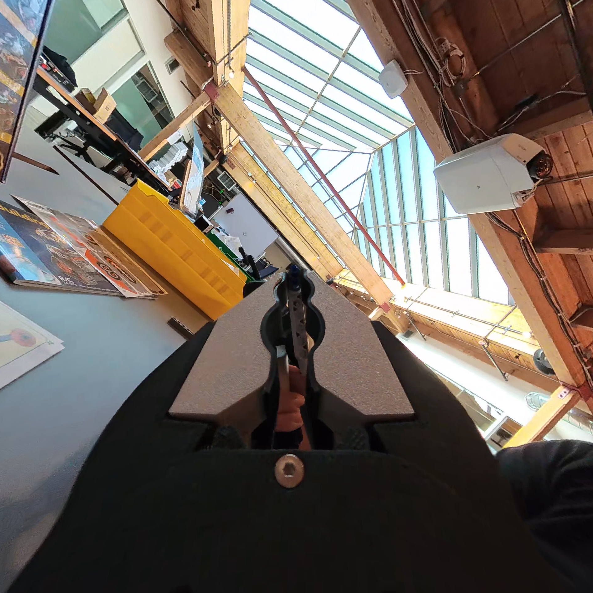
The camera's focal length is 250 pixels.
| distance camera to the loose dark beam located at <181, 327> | 353 mm. |
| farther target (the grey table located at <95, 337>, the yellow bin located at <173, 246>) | The yellow bin. |
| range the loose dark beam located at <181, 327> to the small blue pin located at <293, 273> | 277 mm. |
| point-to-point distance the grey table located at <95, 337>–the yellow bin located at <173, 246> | 285 mm. |
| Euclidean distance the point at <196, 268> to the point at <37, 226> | 230 mm. |
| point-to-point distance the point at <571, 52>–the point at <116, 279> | 3057 mm. |
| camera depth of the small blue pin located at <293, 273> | 136 mm. |
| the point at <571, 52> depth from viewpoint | 1743 mm. |
